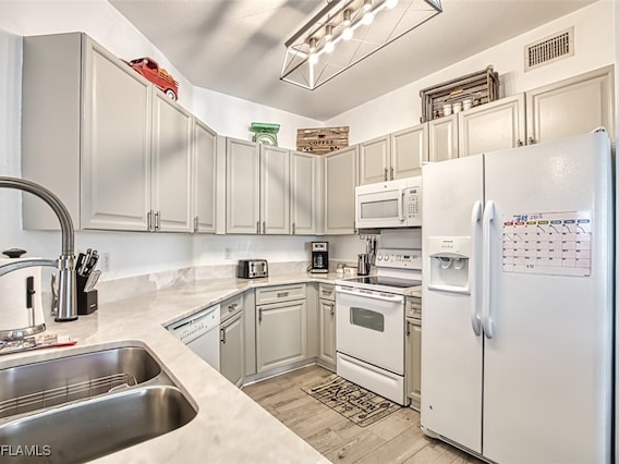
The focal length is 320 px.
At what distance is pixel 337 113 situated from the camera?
4.00 metres

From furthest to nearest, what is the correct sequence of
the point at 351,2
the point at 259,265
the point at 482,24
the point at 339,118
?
the point at 339,118, the point at 259,265, the point at 482,24, the point at 351,2

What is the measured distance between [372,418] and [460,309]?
3.52 ft

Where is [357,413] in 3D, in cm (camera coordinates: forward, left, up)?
(235, -36, -135)

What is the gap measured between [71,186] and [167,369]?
1.07 metres

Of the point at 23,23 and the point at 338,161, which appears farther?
the point at 338,161

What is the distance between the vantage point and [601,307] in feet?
4.54

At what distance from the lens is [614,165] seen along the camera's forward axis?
151cm

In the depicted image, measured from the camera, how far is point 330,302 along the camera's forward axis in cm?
313

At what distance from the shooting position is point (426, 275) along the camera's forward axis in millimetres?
2034

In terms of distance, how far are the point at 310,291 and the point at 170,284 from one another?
1286 millimetres

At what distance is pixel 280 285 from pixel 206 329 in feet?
3.31

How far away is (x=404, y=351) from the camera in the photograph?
237cm

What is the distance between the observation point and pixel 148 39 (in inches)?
97.8

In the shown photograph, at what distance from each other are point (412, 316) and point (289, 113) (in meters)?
2.83

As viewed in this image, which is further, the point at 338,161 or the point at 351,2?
the point at 338,161

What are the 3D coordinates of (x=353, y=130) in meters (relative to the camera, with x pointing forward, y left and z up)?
(3.81, -0.54, 1.23)

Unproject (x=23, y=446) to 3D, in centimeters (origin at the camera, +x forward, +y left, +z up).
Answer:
(78, 67, -50)

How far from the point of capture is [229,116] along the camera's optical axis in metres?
3.49

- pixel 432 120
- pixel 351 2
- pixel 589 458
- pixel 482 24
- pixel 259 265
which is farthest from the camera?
pixel 259 265

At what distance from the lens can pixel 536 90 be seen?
2008 mm

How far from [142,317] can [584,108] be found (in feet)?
8.98
